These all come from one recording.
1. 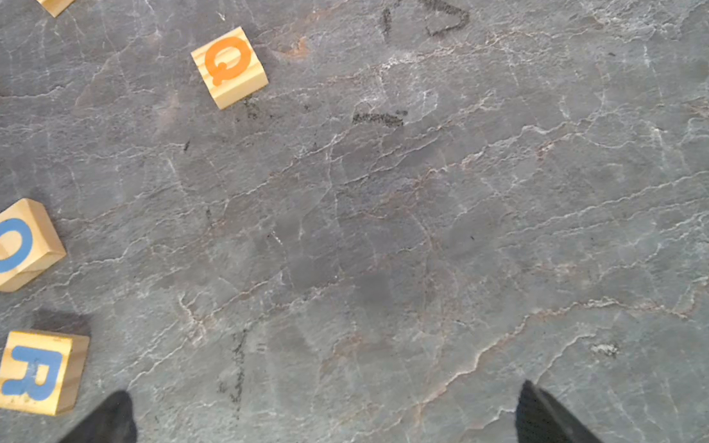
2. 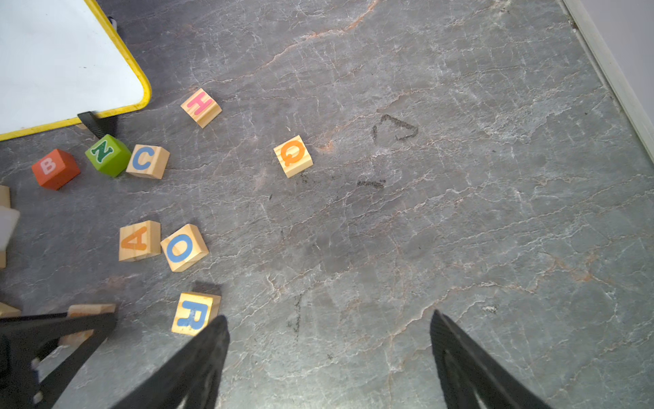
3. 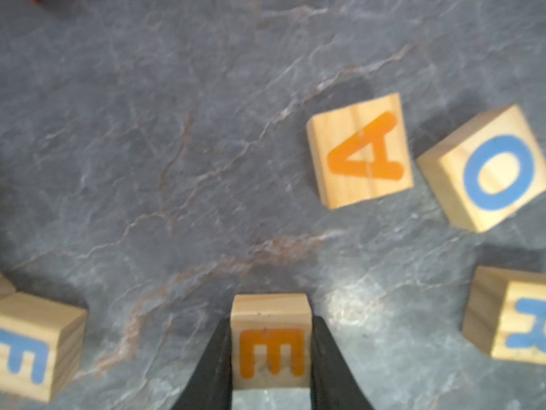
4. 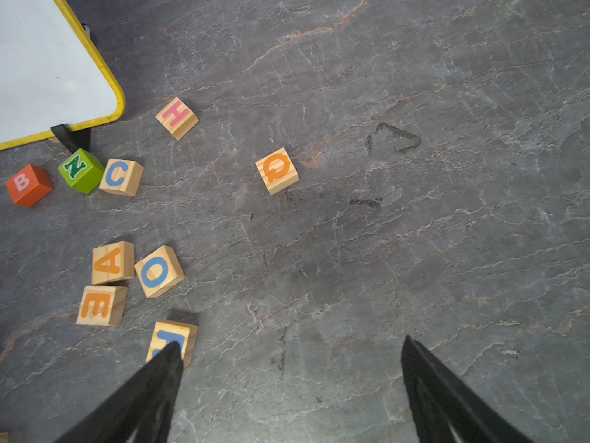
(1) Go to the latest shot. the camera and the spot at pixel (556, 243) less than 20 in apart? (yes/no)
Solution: Yes
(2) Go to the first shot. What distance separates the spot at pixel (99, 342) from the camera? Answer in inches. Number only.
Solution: 8.0
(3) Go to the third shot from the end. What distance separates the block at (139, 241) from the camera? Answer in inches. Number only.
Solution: 8.5
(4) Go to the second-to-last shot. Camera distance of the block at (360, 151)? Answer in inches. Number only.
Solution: 3.1
